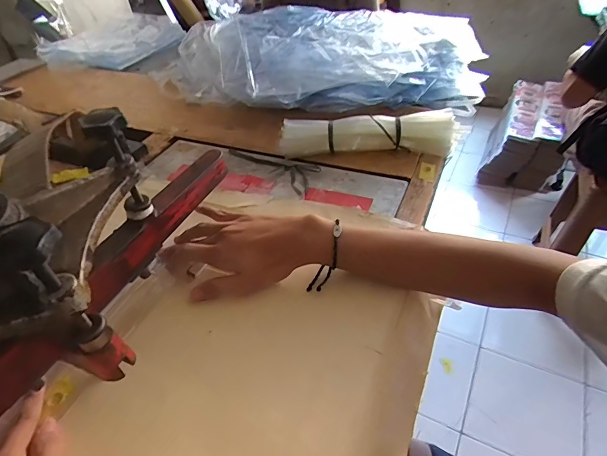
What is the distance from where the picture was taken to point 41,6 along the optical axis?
1338 mm

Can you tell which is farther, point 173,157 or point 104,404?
point 173,157

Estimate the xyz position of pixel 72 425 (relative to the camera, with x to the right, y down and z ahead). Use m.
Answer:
(-0.192, 0.164, 0.321)

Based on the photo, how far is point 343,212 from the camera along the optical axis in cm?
48.3

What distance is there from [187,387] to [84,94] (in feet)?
2.607

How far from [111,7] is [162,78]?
1.018 m

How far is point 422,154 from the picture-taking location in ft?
1.880

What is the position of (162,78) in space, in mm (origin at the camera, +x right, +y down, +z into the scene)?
(-320, -339, 878)

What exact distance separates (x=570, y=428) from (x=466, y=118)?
98.0 centimetres

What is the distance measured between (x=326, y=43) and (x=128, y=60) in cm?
60.3

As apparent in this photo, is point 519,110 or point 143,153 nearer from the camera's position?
point 143,153

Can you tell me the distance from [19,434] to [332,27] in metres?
0.796

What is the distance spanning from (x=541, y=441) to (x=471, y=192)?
4.157 feet

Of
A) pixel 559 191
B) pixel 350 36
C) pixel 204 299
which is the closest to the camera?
pixel 204 299

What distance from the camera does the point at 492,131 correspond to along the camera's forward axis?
7.238 feet

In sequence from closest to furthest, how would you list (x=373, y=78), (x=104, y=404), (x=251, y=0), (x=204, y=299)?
(x=104, y=404)
(x=204, y=299)
(x=373, y=78)
(x=251, y=0)

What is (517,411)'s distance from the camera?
1168 mm

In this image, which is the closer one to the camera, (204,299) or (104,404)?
(104,404)

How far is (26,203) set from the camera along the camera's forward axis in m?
0.264

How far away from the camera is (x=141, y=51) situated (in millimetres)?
1066

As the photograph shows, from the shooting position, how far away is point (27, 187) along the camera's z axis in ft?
1.203

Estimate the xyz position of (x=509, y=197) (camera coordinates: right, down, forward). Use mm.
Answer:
(1084, -163, 2040)

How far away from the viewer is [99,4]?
1.553 m
